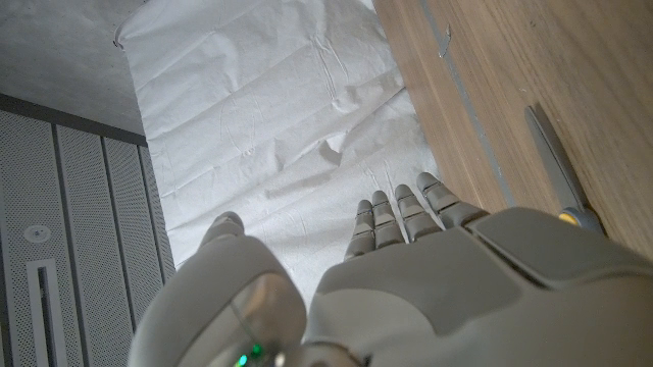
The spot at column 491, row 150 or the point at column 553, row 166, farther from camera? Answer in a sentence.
Looking at the spot at column 491, row 150 and the point at column 553, row 166, the one further back is the spot at column 491, row 150.
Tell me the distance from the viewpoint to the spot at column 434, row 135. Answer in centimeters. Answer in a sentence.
By my estimate, the spot at column 434, row 135 is 50.6 centimeters from the camera.
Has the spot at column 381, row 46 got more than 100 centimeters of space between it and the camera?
No
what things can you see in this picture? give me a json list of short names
["grey robot hand", "white sheet", "wooden surface", "dark blade-like tool", "perforated grey panels"]
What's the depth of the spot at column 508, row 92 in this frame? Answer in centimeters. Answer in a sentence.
Along the camera's viewing axis, the spot at column 508, row 92 is 22.4 centimeters out.
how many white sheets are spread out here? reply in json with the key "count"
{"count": 1}
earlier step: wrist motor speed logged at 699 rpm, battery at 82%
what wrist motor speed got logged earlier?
699 rpm
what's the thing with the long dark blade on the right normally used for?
it looks like a cutting tool, so it's normally used for cutting things.
